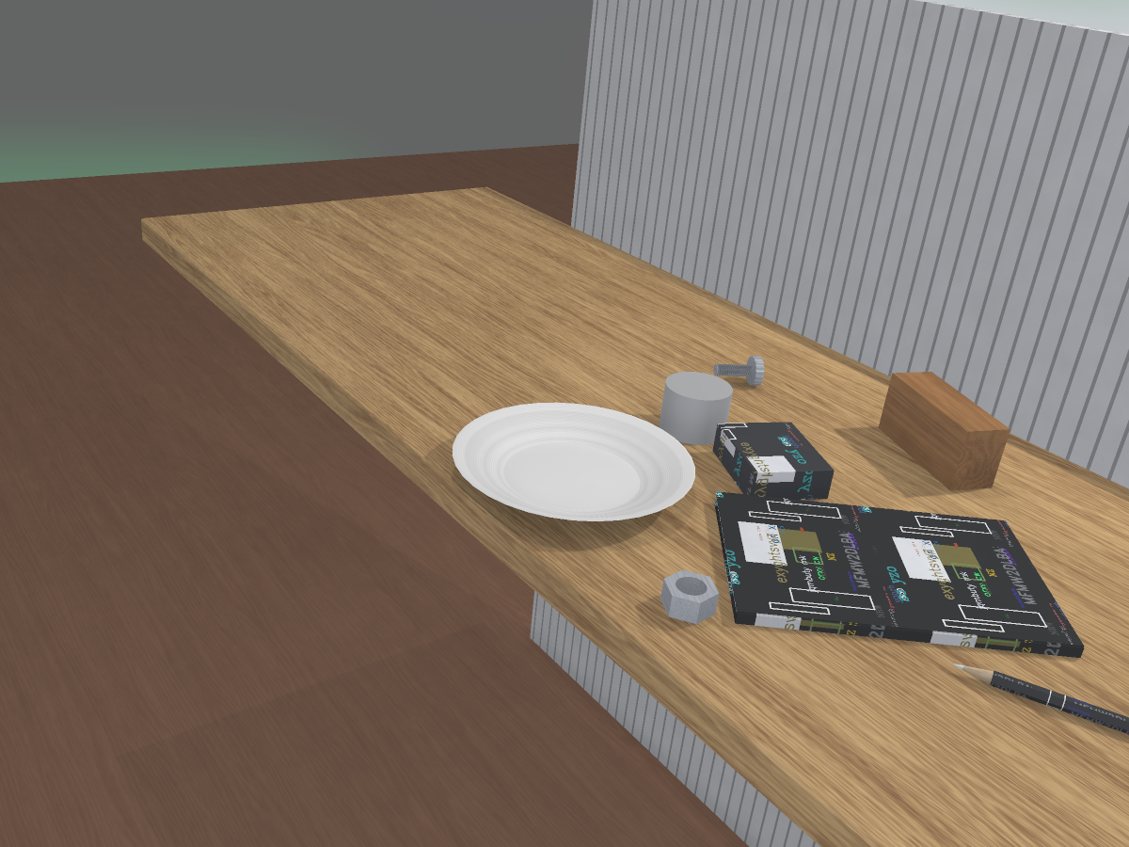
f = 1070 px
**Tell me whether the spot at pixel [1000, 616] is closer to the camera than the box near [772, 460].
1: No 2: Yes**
2: Yes

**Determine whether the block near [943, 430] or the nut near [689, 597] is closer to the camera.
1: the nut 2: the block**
1: the nut

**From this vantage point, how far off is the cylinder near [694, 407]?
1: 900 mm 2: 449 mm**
1: 900 mm

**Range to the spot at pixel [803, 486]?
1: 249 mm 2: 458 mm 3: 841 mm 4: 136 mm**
3: 841 mm

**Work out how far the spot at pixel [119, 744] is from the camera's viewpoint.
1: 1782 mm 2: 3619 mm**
1: 1782 mm

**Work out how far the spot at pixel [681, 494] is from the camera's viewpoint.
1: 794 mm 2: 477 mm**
1: 794 mm

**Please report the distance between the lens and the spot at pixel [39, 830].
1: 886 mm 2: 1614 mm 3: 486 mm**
2: 1614 mm

